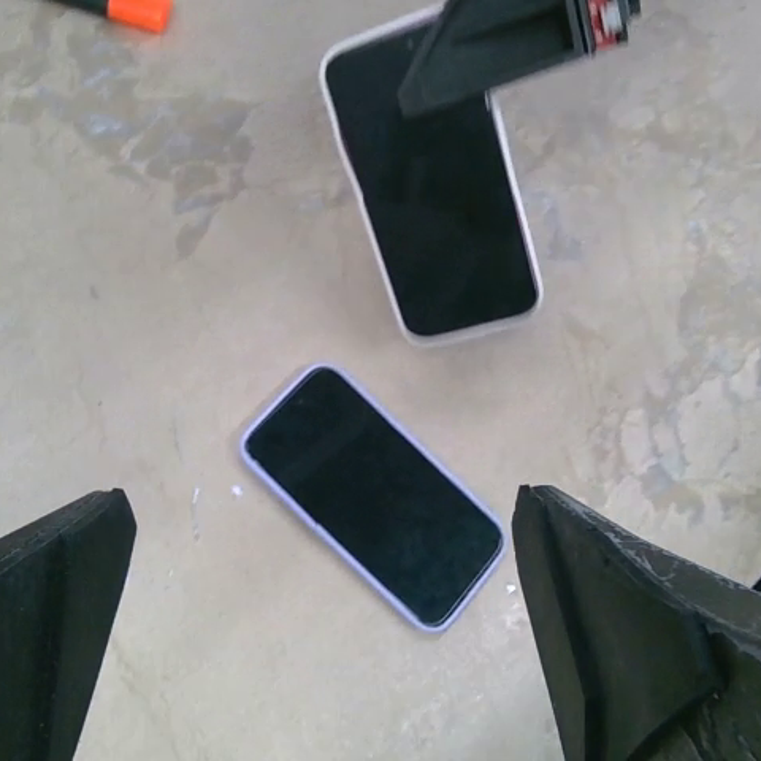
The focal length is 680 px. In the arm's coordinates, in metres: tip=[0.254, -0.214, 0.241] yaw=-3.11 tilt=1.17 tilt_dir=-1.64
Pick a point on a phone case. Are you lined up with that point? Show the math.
Phone case: pixel (398, 606)
Where the gripper would land, going straight down: (250, 571)
Error right in the image ~ 0.078 m
Error up in the image ~ -0.017 m
Image right, in the arm's axes = (cos(yaw), sin(yaw)) = (cos(-3.11), sin(-3.11)) = (-1.000, -0.032)
Image up, in the arm's axes = (-sin(yaw), cos(yaw)) = (0.032, -1.000)
Move = error right * image right + error up * image up = 0.078 * (-1.000, -0.032) + (-0.017) * (0.032, -1.000) = (-0.079, 0.015) m
Goal = tip + move = (0.254, -0.214) + (-0.079, 0.015) = (0.175, -0.199) m
Distance to move = sqrt((-0.079)**2 + 0.015**2) = 0.080 m
Lined up (within 0.02 m)? 0.080 >= 0.02, so no
